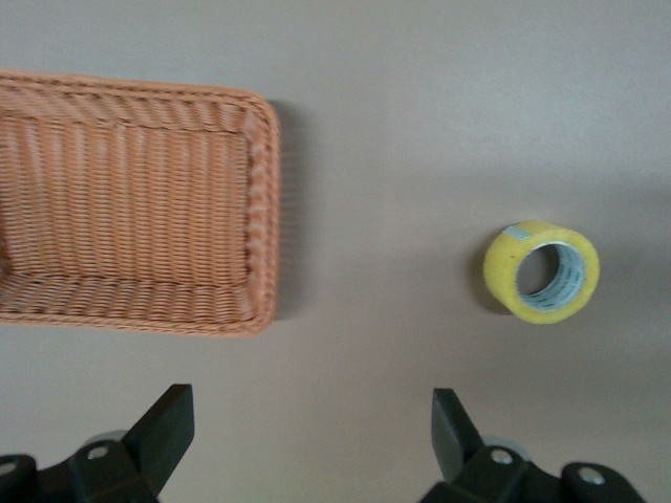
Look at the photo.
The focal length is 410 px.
* **lateral correction for the orange basket @ (141, 186):** left
* **required lateral move for the tape @ (567, 293):** right
* **estimated depth of the orange basket @ (141, 186):** 44 cm
* **remaining stroke from fingertips to the tape @ (567, 293):** 30 cm
